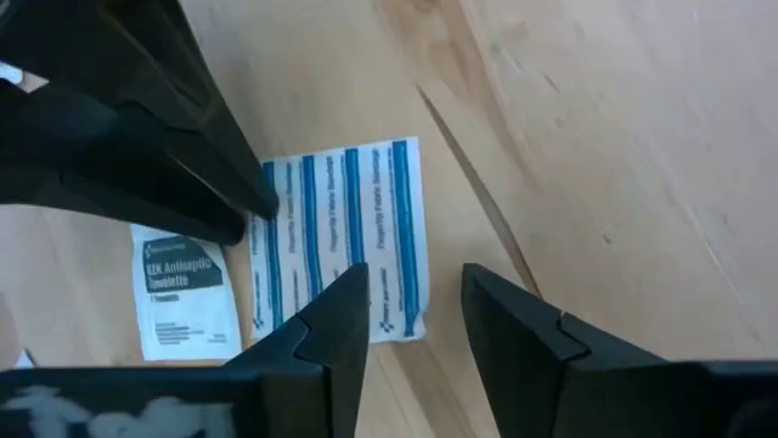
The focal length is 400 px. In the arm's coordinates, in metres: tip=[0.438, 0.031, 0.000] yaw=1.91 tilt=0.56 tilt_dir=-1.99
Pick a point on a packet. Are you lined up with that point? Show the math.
Packet: at (182, 292)
Where the gripper would land: (430, 282)
Error right in the picture ≈ -0.095 m
Error up in the picture ≈ -0.009 m
Picture right, in the arm's axes = (cos(yaw), sin(yaw)) = (cos(1.91), sin(1.91)) = (-0.333, 0.943)
Picture up, in the arm's axes = (-sin(yaw), cos(yaw)) = (-0.943, -0.333)
Move = error right × picture right + error up × picture up = -0.095 × (-0.333, 0.943) + (-0.009) × (-0.943, -0.333) = (0.040, -0.087) m
New position = tip + move = (0.438, 0.031) + (0.040, -0.087) = (0.478, -0.056) m
Length of the move = √(0.040² + (-0.087)²) = 0.096 m
Lined up (within 0.02 m)? 0.096 ≥ 0.02, so no
